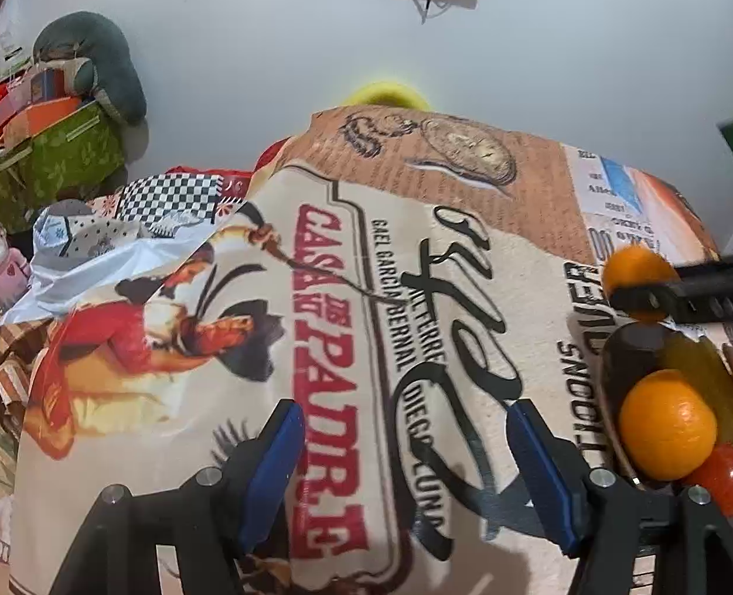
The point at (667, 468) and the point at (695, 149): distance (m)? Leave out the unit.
1.745
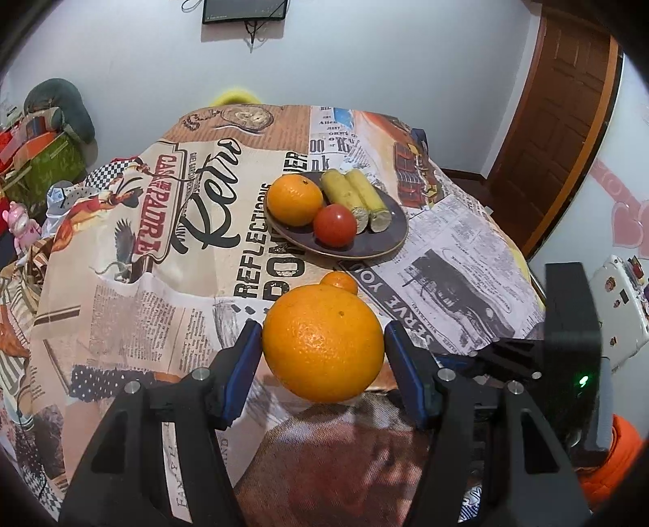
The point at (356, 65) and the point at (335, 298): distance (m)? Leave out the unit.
1.460
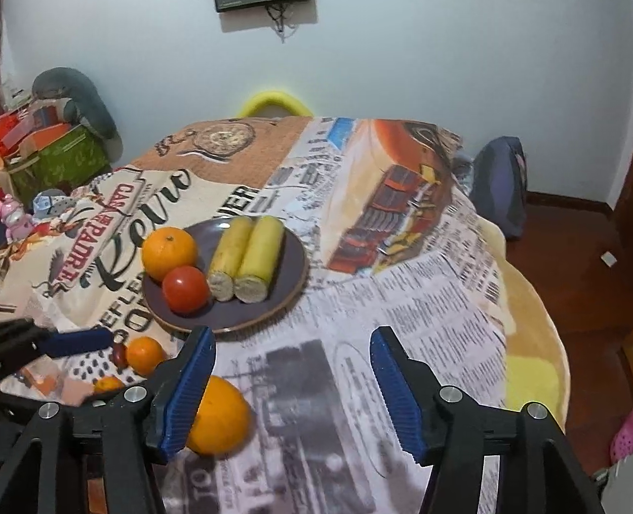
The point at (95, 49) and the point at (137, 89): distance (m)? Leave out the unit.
0.370
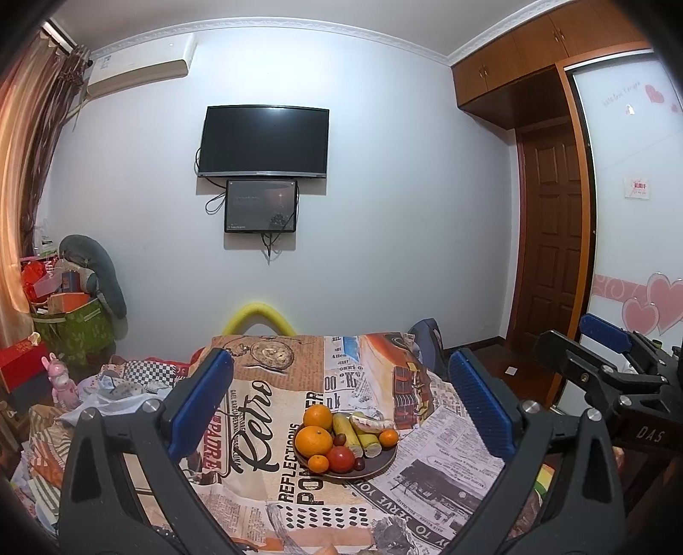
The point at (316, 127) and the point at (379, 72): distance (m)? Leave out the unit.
0.719
